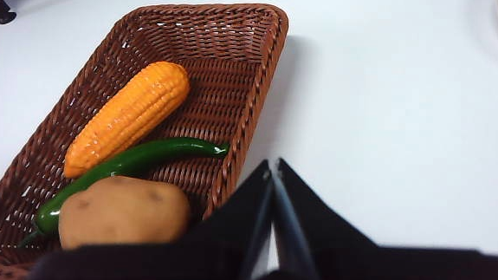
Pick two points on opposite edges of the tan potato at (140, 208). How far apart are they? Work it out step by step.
Physical size ≈ 9.1 cm
Endpoints: (58, 215), (189, 205)
Size in the image = √((189 - 58)² + (215 - 205)²) = 131 px
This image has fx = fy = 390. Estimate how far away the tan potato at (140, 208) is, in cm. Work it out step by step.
Depth = focal length · physical size / size in the image = 390 · 9.1 / 131 = 27.1 cm
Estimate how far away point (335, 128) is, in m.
0.364
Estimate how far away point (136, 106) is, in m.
0.356
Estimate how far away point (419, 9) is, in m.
0.451
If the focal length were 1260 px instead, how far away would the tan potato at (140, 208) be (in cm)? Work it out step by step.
Depth = focal length · physical size / size in the image = 1260 · 9.1 / 131 = 87.5 cm
